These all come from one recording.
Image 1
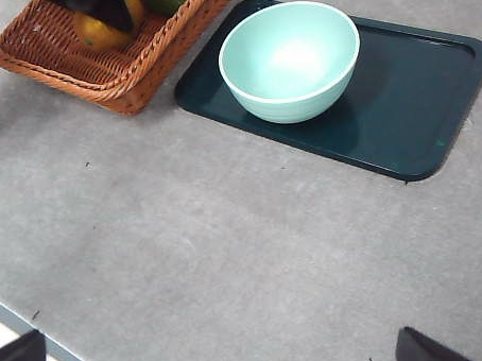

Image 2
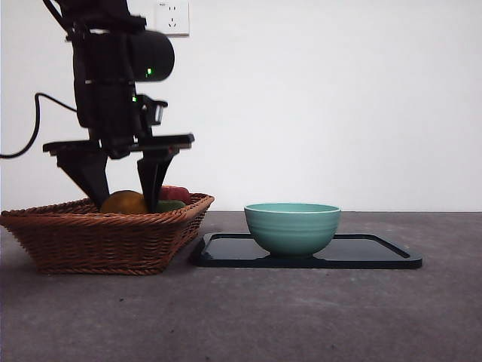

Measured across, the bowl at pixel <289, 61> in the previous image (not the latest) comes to 120mm.
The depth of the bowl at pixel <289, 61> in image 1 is 467mm.
